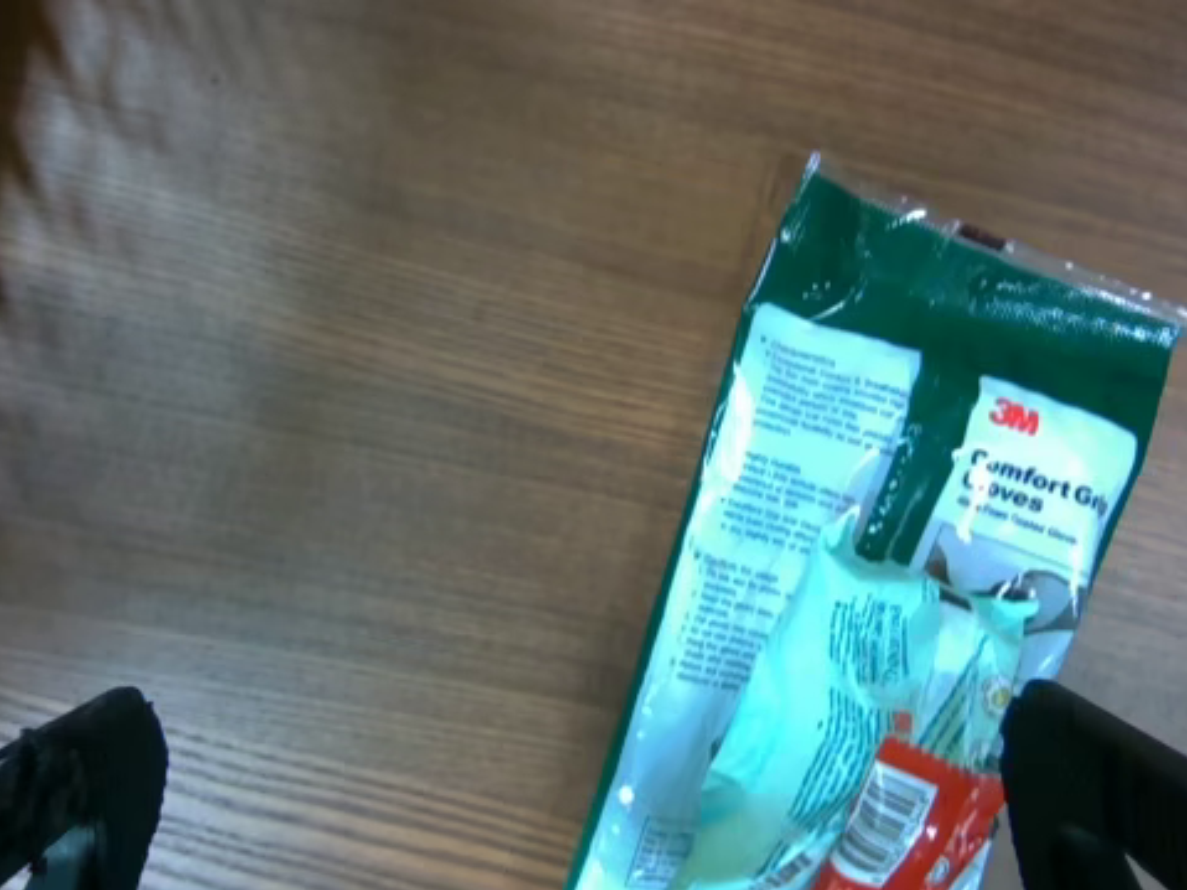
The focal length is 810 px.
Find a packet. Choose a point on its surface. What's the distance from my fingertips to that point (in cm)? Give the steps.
Where the fingertips would meet: at (575, 733), depth ≈ 9.5 cm
Packet: at (932, 425), depth ≈ 24.1 cm
Forward = object depth - fingertip depth = 24.1 - 9.5 = 14.6 cm
Right of the fingertips ≈ 10.6 cm
Down from the fingertips ≈ -4.1 cm
Distance = sqrt(forward^2 + right^2 + down^2) = sqrt(14.6^2 + 10.6^2 + (-4.1)^2) = 18.5 cm
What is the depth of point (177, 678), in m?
0.245
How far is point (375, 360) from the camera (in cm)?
24.5
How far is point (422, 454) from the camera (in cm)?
24.7
